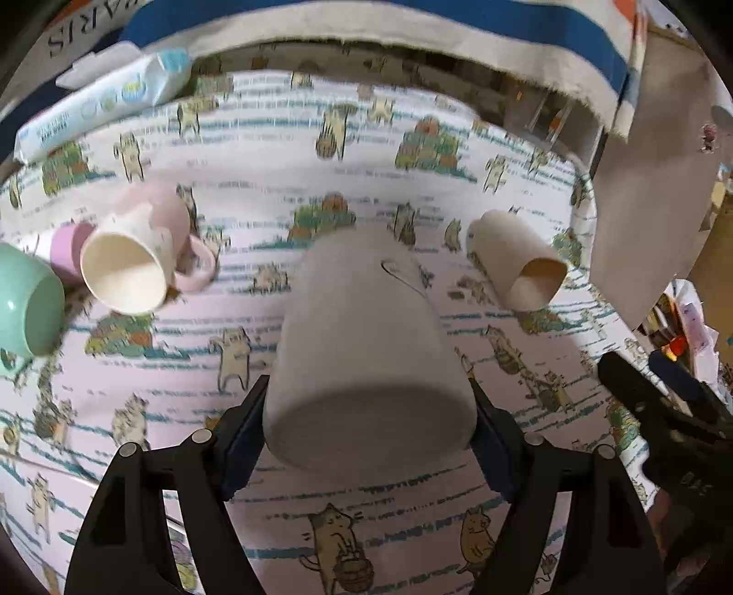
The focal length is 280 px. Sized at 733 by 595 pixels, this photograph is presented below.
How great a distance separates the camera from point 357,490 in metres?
0.13

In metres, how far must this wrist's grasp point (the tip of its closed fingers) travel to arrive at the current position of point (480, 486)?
0.10

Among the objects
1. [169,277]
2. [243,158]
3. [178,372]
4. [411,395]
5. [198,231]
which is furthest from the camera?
[198,231]

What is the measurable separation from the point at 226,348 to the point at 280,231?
0.475 feet

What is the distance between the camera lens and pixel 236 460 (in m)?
0.07

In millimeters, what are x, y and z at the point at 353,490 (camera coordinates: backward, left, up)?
(-125, 6, -97)

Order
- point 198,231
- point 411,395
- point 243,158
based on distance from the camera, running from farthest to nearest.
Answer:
point 198,231 → point 243,158 → point 411,395

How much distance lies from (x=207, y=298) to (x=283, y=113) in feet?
0.56

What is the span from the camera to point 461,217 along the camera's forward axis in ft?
1.05

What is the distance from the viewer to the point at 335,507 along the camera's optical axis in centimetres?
11.7

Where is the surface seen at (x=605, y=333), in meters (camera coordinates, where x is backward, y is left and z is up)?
(-0.262, -0.309, -0.036)

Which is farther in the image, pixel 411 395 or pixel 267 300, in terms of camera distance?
pixel 267 300

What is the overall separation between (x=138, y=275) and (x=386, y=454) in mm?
240

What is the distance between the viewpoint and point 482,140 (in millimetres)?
252

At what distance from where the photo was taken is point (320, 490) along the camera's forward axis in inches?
4.84

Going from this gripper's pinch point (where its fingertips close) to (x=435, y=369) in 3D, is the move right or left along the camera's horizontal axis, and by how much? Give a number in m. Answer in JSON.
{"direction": "right", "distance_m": 0.020}

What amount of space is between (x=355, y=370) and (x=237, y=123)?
0.761ft

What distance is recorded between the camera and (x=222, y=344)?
17.9 cm

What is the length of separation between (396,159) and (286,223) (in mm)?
128

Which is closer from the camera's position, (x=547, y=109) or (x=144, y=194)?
(x=144, y=194)

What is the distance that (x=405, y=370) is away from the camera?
0.07m

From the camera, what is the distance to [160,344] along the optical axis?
16.6cm

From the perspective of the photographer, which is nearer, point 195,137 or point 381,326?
point 381,326

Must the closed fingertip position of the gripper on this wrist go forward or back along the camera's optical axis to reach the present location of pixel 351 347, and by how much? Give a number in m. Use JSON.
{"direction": "back", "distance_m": 0.050}

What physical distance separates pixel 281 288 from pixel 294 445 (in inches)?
6.60

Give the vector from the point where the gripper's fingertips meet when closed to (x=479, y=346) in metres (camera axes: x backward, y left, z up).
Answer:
(-0.083, -0.093, 0.002)

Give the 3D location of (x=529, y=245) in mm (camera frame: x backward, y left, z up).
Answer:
(-234, -159, 59)
